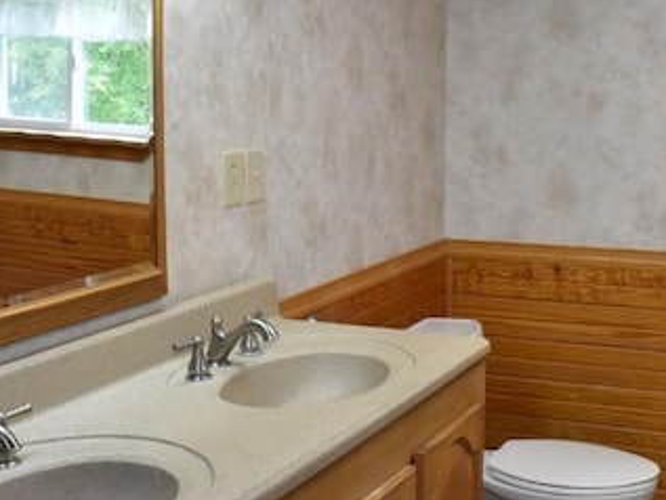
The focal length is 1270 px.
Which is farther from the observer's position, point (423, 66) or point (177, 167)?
point (423, 66)

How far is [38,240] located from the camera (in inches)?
85.1

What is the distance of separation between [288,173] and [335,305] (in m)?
0.39

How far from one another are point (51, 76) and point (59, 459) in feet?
2.21

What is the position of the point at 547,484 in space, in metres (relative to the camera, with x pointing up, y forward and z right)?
(-0.58, 3.08, 0.53)

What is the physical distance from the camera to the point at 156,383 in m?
2.29

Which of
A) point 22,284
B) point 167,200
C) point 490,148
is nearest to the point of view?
point 22,284

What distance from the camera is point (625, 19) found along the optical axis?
362 cm

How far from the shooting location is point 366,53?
3.31 metres

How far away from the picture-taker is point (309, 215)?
3.06m

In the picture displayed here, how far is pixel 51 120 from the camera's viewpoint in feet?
7.17

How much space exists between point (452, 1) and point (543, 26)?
0.95ft

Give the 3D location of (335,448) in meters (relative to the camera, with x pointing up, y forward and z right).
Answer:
(-0.30, 1.92, 0.00)

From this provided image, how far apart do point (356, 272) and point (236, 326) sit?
2.28 ft

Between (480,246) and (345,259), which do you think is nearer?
(345,259)

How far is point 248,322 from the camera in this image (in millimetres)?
2497

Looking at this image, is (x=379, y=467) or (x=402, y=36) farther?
(x=402, y=36)

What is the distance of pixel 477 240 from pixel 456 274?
0.12 m

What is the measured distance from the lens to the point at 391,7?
11.3 ft

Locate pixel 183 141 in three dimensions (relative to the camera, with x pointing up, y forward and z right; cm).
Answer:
(21, 255, -30)

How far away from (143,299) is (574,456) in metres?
1.39

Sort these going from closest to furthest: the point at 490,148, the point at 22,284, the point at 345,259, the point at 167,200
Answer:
the point at 22,284
the point at 167,200
the point at 345,259
the point at 490,148

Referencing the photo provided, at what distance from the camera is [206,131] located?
2.63 metres
